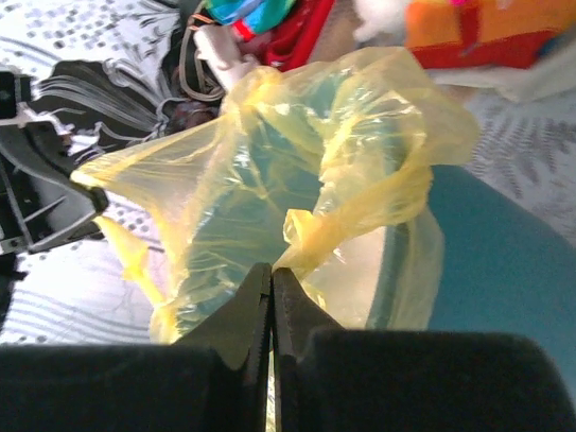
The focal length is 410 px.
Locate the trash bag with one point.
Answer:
(353, 218)

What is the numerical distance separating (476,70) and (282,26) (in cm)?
35.2

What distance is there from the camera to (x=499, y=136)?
461 mm

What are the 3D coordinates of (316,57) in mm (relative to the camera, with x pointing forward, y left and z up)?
(646, -44, 247)

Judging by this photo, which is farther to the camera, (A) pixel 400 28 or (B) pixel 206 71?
(B) pixel 206 71

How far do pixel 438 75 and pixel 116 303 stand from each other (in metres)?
0.744

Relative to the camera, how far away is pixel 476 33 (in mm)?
454

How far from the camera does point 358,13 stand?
0.644 m

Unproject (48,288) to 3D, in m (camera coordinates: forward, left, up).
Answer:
(0.783, 0.472, -0.142)

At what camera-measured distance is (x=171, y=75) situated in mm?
887

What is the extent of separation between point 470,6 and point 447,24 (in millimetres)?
29

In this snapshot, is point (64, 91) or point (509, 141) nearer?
point (509, 141)

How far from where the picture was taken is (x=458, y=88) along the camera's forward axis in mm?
525

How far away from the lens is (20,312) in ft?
2.493

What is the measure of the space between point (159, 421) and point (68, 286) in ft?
2.940

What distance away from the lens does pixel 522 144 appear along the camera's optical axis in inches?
17.15

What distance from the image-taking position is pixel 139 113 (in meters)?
0.856

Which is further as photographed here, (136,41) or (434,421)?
(136,41)
